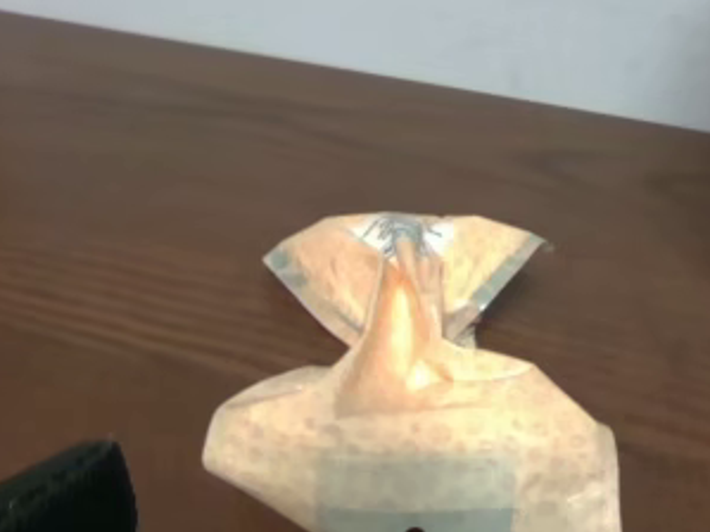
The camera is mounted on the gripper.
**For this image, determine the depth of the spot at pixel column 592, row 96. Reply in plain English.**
Relative to the camera, the spot at pixel column 592, row 96 sits at a depth of 22.7 inches.

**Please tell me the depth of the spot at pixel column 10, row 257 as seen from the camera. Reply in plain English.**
Judging by eye, the spot at pixel column 10, row 257 is 16.3 inches from the camera.

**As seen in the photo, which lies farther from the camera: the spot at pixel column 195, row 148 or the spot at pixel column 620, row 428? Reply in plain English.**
In terms of distance to the camera, between the spot at pixel column 195, row 148 and the spot at pixel column 620, row 428 the larger belongs to the spot at pixel column 195, row 148.

